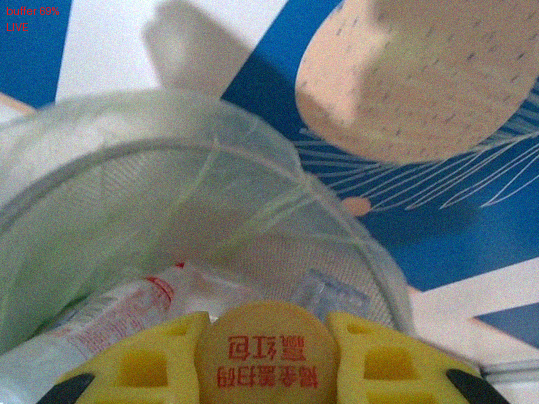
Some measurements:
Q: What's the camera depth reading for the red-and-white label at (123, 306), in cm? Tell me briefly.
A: Maybe 23.3cm.
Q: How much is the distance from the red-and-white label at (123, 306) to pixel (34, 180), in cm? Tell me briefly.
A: I'd say 11.1cm.
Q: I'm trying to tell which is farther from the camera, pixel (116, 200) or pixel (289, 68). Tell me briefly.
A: Probably pixel (289, 68).
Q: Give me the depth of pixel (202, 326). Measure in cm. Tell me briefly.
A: About 8.4cm.
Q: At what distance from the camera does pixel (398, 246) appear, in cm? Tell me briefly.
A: It's 44.8cm away.
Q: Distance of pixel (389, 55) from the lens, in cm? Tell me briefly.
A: About 25.0cm.
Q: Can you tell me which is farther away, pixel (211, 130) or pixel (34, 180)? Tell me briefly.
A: Pixel (211, 130).
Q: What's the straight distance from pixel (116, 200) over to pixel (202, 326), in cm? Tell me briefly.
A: I'd say 17.0cm.
